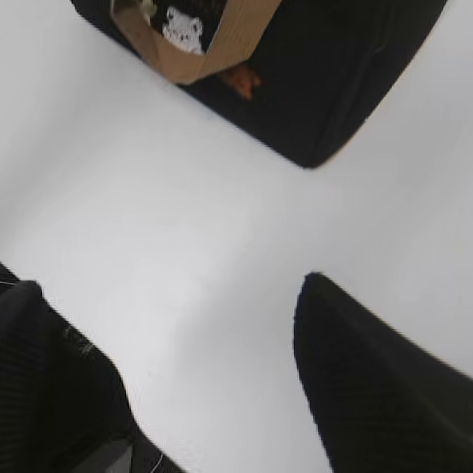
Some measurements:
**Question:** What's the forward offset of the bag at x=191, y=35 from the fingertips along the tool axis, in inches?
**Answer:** Roughly 11 in ahead of the tips.

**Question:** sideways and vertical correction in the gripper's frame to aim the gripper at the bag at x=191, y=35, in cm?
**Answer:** Go 2 cm right and 4 cm up.

